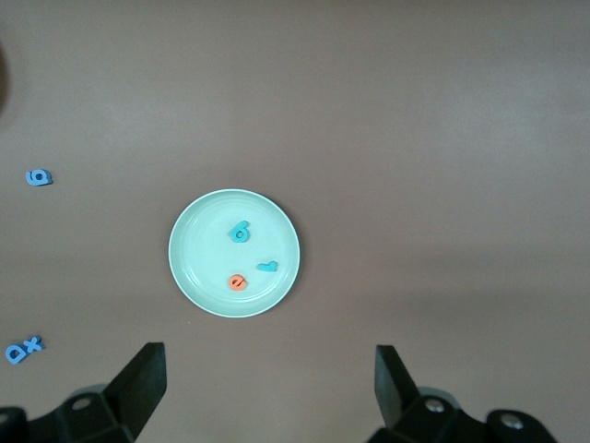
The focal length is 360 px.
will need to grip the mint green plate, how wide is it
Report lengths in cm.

20

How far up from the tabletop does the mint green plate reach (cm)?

2

